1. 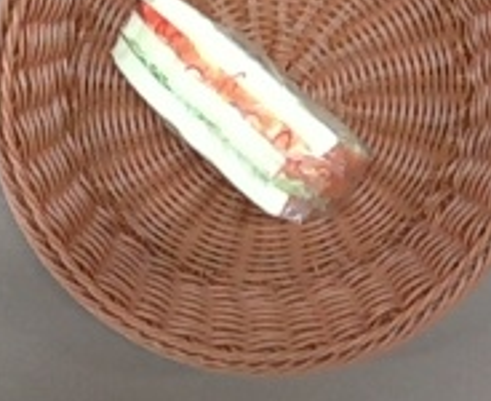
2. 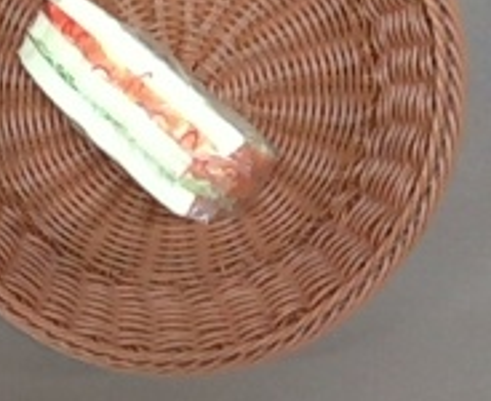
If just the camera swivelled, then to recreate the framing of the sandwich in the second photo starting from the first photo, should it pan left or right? right
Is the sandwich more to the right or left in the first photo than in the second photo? right
